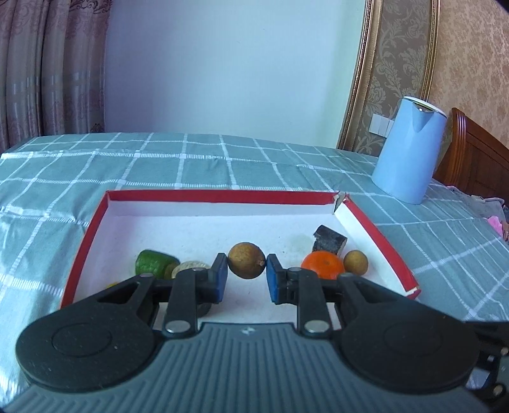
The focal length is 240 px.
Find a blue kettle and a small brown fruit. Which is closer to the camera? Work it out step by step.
Blue kettle: at (407, 159), depth ≈ 43.1 cm
Small brown fruit: at (246, 258), depth ≈ 13.7 cm
Depths: 13.7 < 43.1
Closer: small brown fruit
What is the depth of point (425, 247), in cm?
30.7
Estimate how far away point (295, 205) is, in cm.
31.8
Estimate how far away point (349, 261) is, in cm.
23.2
